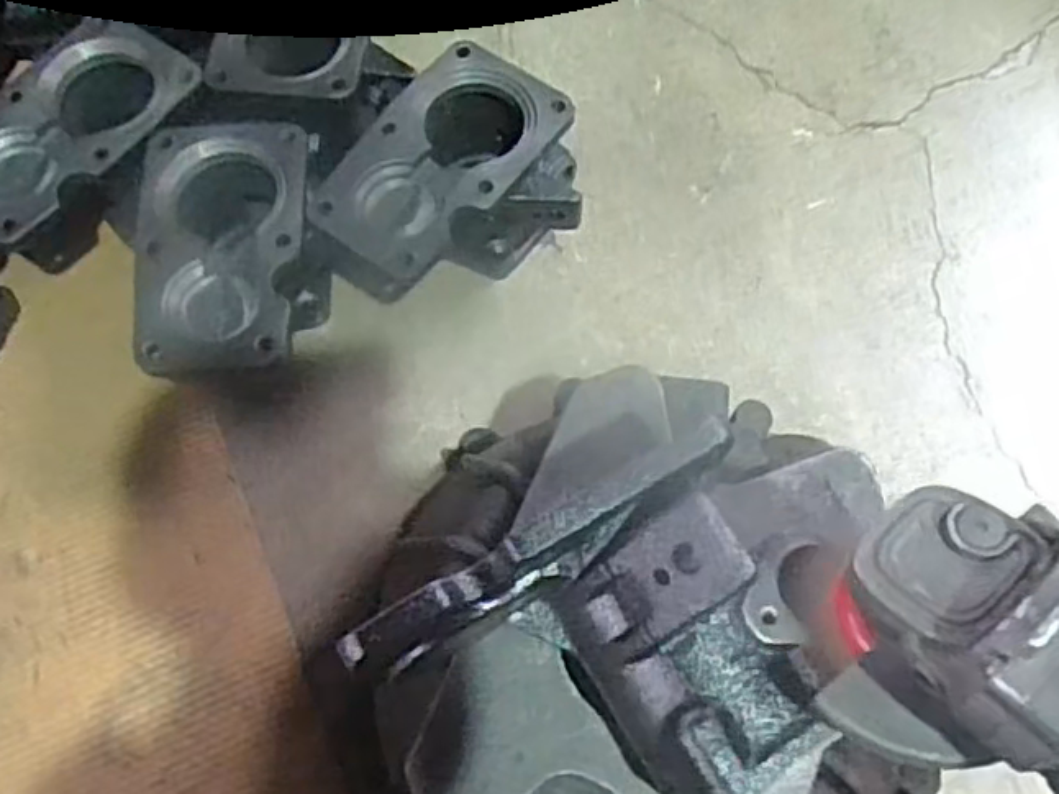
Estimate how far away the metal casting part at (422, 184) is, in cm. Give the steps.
Edges: (560, 91), (362, 290)
Real span ≈ 21.0 cm
Span in pixels = sqrt((560 - 362)^2 + (290 - 91)^2) = 281 px
Focal length ≈ 940 px
Distance from the camera = focal length * real span / span in pixels = 940 * 21.0 / 281 = 70.2 cm
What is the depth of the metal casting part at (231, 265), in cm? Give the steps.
Edges: (226, 124), (208, 370)
Real span ≈ 16.6 cm
Span in pixels = sqrt((226 - 208)^2 + (370 - 124)^2) = 247 px
Distance from the camera = focal length * real span / span in pixels = 940 * 16.6 / 247 = 63.2 cm
